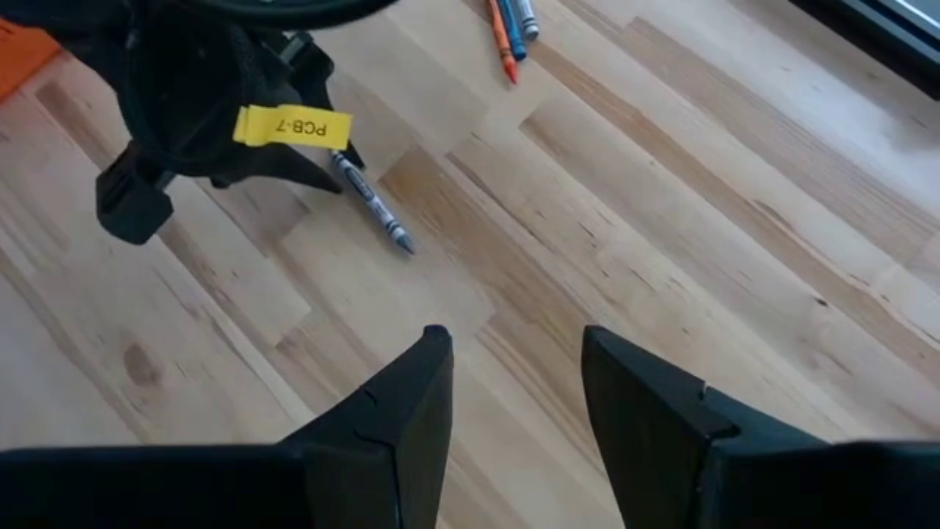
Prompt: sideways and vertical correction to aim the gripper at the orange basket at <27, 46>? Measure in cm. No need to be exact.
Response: left by 34, up by 8

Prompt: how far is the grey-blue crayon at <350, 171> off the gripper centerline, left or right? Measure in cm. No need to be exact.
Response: left by 10

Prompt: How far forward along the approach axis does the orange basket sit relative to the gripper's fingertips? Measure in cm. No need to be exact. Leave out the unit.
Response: 28

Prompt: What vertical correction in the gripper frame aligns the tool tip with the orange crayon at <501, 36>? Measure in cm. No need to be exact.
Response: up by 9

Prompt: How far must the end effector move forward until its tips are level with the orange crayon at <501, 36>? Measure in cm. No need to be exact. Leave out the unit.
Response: 26

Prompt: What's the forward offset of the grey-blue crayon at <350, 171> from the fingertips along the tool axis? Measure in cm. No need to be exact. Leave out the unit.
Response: 22

